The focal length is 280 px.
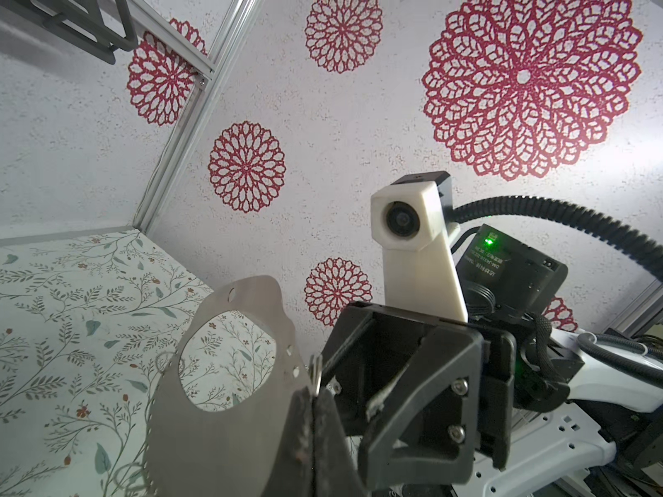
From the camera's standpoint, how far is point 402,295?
0.189m

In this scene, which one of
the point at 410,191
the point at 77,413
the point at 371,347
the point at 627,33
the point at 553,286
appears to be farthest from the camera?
the point at 627,33

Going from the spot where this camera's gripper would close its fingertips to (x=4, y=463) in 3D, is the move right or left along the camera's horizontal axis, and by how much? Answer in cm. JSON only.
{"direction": "left", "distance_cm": 30.4}

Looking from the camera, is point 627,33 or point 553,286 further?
point 627,33

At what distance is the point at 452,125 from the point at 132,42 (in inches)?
23.02

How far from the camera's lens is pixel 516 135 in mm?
601

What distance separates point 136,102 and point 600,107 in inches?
35.96

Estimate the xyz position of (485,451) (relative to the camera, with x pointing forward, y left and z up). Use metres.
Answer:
(0.156, -0.081, -0.101)

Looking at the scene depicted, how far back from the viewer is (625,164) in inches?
23.09

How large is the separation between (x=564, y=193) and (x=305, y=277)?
1.905ft

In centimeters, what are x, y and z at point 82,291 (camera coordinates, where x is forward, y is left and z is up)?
(43.8, 41.8, -6.8)

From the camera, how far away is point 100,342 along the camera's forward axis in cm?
39.2

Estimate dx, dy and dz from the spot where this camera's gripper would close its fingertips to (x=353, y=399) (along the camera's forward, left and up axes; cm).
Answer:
(7.7, -2.1, -3.6)

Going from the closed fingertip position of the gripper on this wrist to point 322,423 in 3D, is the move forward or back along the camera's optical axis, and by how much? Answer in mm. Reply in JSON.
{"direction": "back", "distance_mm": 17}

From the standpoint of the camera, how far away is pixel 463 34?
1.916ft

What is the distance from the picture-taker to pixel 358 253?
0.682 m

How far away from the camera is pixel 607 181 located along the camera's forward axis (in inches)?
23.43

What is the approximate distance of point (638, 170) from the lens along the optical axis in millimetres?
586

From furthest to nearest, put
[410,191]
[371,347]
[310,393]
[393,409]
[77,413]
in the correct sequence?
[77,413], [371,347], [410,191], [393,409], [310,393]

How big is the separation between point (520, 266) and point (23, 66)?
635mm

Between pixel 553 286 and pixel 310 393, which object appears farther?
pixel 553 286

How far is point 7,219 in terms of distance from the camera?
17.25 inches

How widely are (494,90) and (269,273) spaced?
628 millimetres

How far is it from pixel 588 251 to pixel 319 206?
571 mm

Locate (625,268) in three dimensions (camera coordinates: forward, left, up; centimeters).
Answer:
(61.2, -59.2, -3.7)

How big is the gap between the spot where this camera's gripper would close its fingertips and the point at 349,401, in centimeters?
8.7

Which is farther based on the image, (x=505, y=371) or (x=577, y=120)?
(x=577, y=120)
